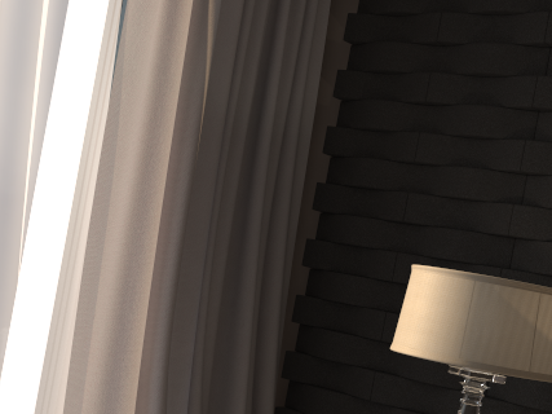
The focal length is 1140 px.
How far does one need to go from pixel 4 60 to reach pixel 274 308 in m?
1.35

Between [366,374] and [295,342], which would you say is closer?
[366,374]

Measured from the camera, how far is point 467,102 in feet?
12.0

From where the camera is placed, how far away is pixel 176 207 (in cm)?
344

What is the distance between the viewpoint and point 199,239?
358cm

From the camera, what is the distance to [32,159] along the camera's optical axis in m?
3.14

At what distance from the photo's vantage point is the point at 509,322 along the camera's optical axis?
106 inches

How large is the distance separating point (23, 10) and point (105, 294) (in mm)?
835

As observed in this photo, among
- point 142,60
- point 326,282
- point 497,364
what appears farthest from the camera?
point 326,282

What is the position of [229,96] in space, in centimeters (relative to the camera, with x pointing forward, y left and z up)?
(369, 14, 35)

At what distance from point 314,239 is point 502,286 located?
1324 mm

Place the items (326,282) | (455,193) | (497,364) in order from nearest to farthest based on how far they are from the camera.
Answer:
1. (497,364)
2. (455,193)
3. (326,282)

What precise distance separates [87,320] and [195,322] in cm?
41

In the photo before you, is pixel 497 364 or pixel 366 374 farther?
pixel 366 374

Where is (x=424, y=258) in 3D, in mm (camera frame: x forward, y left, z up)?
(3660, -482, -165)

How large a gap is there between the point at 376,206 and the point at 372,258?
177 mm

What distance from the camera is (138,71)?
3329 mm

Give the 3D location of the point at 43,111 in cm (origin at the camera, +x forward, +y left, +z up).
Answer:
(315, 62, 25)

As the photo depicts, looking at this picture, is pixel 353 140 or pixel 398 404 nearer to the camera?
pixel 398 404

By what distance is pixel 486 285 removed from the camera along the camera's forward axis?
271 centimetres

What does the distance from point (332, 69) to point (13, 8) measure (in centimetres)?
145

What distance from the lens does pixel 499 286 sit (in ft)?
8.87

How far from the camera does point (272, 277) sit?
393cm
